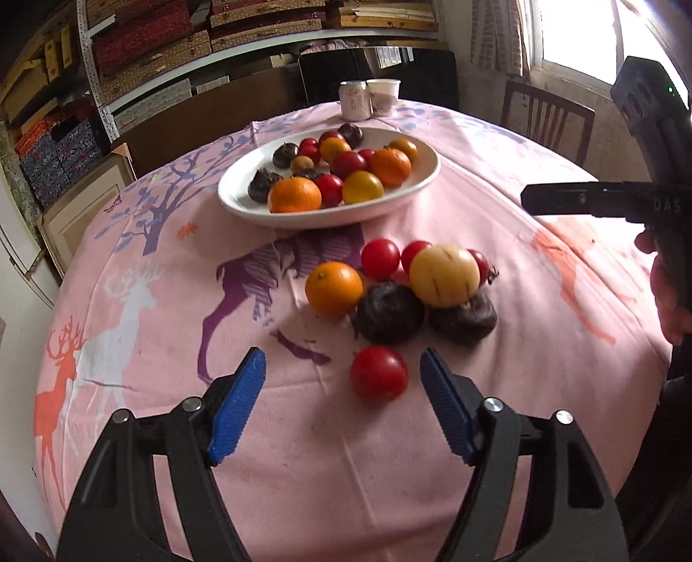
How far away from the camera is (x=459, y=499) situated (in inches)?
3.50

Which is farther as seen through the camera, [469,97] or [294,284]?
[469,97]

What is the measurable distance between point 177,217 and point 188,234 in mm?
67

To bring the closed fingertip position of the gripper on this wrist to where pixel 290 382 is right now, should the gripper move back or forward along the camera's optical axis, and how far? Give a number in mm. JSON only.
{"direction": "forward", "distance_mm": 22}

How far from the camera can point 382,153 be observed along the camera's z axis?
250mm

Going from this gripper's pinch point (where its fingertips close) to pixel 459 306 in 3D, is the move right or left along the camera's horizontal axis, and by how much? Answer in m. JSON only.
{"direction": "right", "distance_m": 0.069}

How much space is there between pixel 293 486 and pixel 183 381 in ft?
0.348

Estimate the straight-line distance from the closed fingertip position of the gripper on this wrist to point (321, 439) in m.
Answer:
0.051

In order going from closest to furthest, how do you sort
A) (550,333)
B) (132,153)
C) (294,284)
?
(550,333) → (294,284) → (132,153)

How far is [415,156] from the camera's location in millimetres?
279

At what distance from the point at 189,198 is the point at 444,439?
0.424m

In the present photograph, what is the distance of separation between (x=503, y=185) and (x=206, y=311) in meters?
0.349

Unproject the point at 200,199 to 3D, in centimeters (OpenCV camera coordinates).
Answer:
(-20.3, -12.3, 33.1)

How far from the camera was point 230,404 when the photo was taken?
7.7 centimetres

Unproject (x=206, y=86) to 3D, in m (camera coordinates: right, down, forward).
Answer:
(-0.624, -0.915, 0.852)

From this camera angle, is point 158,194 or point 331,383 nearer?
point 331,383

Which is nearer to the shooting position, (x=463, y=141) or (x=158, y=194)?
(x=463, y=141)

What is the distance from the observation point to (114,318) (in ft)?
0.656

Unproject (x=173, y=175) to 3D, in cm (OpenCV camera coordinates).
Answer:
(-35.6, -23.1, 44.6)

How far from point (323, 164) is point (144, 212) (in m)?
0.323

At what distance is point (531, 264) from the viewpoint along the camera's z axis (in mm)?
184

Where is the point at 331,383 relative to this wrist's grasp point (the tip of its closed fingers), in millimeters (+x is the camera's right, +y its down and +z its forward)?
(-6, 23, 19)

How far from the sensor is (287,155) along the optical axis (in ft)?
1.056

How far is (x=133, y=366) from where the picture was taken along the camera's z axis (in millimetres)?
165

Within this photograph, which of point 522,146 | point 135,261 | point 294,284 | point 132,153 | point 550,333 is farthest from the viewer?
point 132,153

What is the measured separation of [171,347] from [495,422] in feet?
0.706

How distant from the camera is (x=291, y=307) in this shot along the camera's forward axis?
0.626ft
